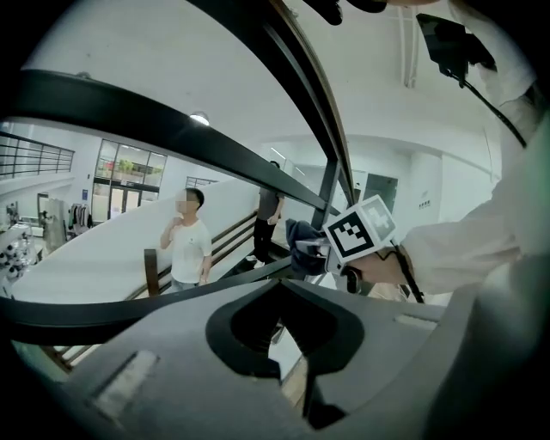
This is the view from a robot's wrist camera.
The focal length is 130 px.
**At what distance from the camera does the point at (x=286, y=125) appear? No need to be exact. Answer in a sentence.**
I'd say 2.4 m.

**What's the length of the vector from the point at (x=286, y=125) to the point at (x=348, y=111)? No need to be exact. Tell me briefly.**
1.3 m or so.

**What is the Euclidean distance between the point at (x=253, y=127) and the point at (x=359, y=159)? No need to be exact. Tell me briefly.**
approx 3.1 m

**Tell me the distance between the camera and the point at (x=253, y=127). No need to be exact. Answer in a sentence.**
I'd estimate 3.0 m.

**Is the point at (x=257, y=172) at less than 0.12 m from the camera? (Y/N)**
N

